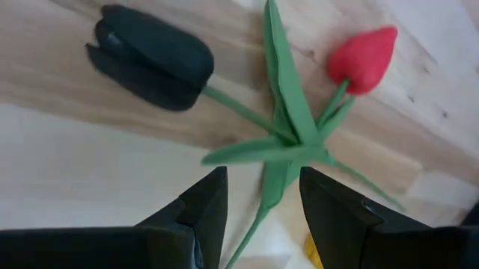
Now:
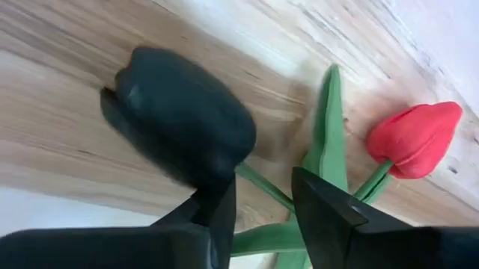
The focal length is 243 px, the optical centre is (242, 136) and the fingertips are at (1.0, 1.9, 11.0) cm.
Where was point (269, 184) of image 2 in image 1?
[243, 107]
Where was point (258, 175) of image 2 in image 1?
[233, 99]
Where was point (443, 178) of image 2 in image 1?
[403, 106]
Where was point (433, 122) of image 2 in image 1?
[376, 43]
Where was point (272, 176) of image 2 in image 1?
[246, 100]
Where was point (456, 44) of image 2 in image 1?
out of view
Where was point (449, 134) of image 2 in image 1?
[390, 52]
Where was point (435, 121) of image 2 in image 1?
[378, 42]
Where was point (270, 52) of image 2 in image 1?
out of view
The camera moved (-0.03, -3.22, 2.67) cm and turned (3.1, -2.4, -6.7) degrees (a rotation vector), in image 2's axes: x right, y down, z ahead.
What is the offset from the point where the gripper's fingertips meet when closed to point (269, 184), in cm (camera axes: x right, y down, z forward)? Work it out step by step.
Match in image 1: (243, 107)
Lens distortion: small
Corrected for the turn = (243, 107) rotated by (-3.1, 2.4, 6.7) degrees = (256, 121)
Parallax in y = 121 - 184 = -63 px
Pixels from centre = 121 - 136 = -15 px
Depth = (focal length × move down - pixels from centre × move ahead) / parallax = (243 × (-3.22) - (-15) × 2.67) / (-63) = (-782.46 - (-40.05)) / (-63) = -742.41 / (-63) = 11.8 cm
Right of the camera = (x - centre x) × depth / focal length = (269 - 242) × 11.8 / 243 = 1.3 cm
Down from the camera = (y - centre y) × depth / focal length = (184 - 136) × 11.8 / 243 = 2.3 cm
From the fingertips = (right, down, depth) - fingertips = (1.3, 2.3, 11.8) - (1.0, 1.9, 11.0) = (0.3, 0.4, 0.8) cm
Between the fingers? maybe
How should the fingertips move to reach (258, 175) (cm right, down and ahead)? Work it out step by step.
Match in image 1: (233, 99)
Lens distortion: small
Corrected for the turn = (233, 99) rotated by (-3.1, 2.4, 6.7) degrees = (247, 112)
Parallax in y = 112 - 175 = -63 px
Pixels from centre = 112 - 136 = -24 px
Depth = (focal length × move down - pixels from centre × move ahead) / parallax = (243 × (-3.22) - (-24) × 2.67) / (-63) = (-782.46 - (-64.08)) / (-63) = -718.38 / (-63) = 11.4 cm
Right of the camera = (x - centre x) × depth / focal length = (258 - 242) × 11.4 / 243 = 0.8 cm
Down from the camera = (y - centre y) × depth / focal length = (175 - 136) × 11.4 / 243 = 1.8 cm
From the fingertips = (right, down, depth) - fingertips = (0.8, 1.8, 11.4) - (1.0, 1.9, 11.0) = (-0.2, -0.1, 0.4) cm
Between the fingers? yes
